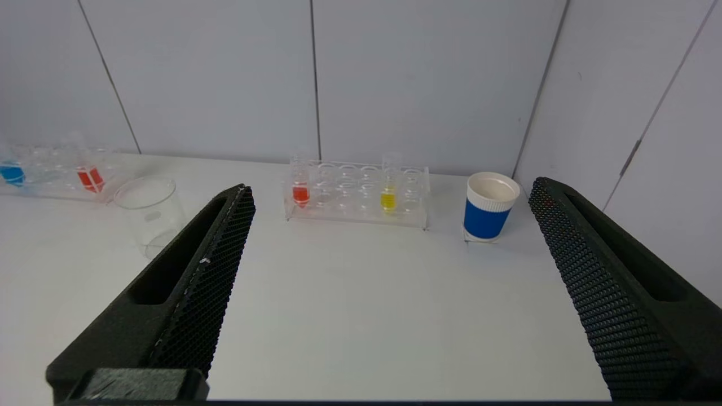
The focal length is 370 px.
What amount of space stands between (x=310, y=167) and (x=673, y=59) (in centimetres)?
55.0

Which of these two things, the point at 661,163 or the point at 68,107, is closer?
the point at 661,163

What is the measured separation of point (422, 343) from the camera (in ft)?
1.45

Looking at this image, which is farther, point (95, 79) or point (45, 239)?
point (95, 79)

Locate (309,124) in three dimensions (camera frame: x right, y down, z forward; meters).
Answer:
(-0.105, -0.163, 0.716)

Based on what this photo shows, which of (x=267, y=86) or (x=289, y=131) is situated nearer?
(x=267, y=86)

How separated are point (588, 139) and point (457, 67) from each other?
0.25 m

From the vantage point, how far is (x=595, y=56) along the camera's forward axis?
47.9 centimetres

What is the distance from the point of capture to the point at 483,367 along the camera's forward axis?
1.374ft

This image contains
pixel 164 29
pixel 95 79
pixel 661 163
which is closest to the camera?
pixel 661 163

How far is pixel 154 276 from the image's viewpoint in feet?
0.28

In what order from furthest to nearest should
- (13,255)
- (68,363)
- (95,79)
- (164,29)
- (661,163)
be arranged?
1. (95,79)
2. (164,29)
3. (13,255)
4. (661,163)
5. (68,363)

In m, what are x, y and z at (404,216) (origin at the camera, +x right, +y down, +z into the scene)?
(0.069, 0.014, 0.615)

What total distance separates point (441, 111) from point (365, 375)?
47.4 cm

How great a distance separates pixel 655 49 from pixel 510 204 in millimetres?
239

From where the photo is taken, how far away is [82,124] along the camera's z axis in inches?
29.85

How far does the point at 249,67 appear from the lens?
65.7 centimetres

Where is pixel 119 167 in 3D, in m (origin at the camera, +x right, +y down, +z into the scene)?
(-0.465, -0.077, 0.693)

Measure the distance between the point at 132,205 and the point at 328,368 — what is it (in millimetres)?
326

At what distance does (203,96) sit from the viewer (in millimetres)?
699

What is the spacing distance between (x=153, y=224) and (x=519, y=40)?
622 millimetres

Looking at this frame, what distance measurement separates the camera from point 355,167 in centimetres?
72.8

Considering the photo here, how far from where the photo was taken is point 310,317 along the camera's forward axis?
0.47 meters
